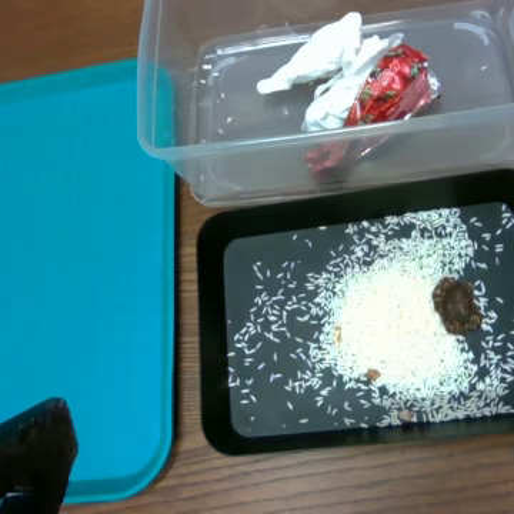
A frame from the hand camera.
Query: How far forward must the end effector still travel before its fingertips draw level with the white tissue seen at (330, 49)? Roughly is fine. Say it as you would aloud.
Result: fifteen inches
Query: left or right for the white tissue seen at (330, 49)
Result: right
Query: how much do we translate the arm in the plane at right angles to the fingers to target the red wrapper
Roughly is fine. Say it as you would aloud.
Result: right: three inches and up: one inch
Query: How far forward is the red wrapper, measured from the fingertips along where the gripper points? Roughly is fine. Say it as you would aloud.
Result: thirteen inches
